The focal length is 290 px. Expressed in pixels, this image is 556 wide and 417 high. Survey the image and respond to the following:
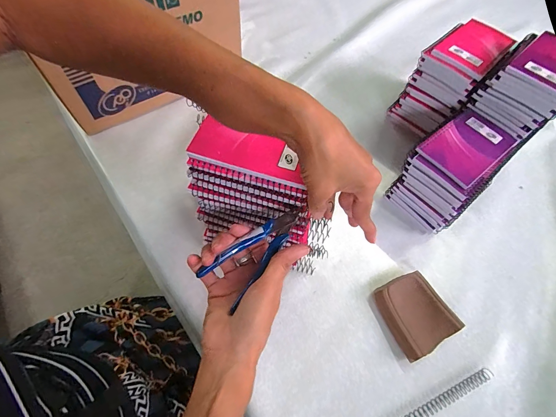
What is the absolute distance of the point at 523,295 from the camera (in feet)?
1.330

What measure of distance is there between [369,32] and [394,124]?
0.289m

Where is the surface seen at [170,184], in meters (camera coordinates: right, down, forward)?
(-0.165, -0.037, 0.454)

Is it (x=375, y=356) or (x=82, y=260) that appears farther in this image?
(x=82, y=260)

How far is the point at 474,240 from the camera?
0.448m

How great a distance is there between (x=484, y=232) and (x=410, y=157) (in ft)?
0.632

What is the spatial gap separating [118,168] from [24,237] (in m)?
1.213

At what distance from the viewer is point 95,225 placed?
134.8 cm

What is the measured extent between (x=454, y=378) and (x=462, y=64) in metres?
0.431

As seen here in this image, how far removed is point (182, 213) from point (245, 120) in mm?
237

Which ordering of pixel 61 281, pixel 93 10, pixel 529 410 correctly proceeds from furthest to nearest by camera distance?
pixel 61 281, pixel 529 410, pixel 93 10

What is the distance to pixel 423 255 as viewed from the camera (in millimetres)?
429

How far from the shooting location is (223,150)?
31.4 cm

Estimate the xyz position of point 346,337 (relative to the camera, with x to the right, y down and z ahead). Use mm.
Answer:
(86, 162, 362)

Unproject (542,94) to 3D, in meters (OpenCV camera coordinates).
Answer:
(0.337, -0.145, 0.371)

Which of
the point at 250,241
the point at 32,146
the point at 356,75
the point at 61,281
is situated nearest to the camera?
the point at 250,241

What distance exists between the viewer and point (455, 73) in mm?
438

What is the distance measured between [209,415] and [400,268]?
0.300 m

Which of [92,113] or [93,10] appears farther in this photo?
[92,113]

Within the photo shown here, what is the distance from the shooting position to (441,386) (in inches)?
13.41

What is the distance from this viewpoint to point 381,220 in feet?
1.493

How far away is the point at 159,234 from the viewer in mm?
417

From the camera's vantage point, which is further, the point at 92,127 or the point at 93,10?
the point at 92,127
